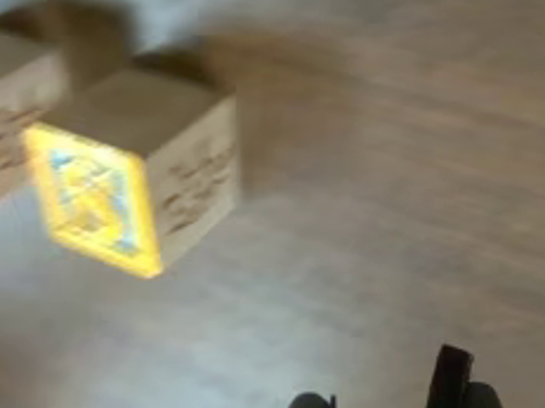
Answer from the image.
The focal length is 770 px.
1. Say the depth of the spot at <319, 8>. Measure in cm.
14.5 cm
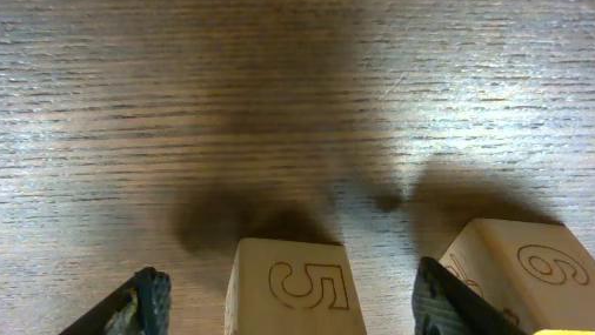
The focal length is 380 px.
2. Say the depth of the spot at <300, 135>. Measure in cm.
8.2 cm
